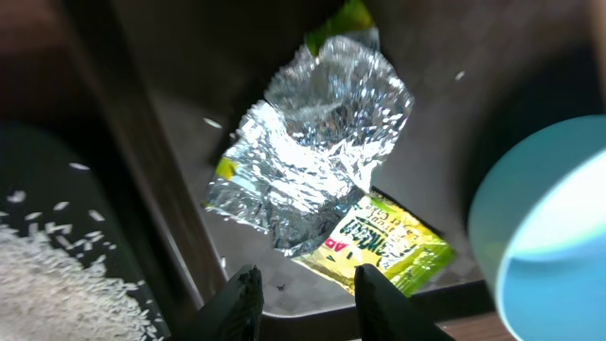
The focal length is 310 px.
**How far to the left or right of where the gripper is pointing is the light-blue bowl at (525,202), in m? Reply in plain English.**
In the left-right direction, the light-blue bowl at (525,202) is displaced from the claw by 0.086 metres right.

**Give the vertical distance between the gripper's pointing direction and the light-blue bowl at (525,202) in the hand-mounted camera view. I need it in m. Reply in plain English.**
For the arm to point straight at the light-blue bowl at (525,202), its up/down shift in the gripper's own frame is 0.009 metres up.

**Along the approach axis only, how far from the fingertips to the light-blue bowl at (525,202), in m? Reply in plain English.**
To be level with the light-blue bowl at (525,202), the gripper must still advance 0.030 metres.

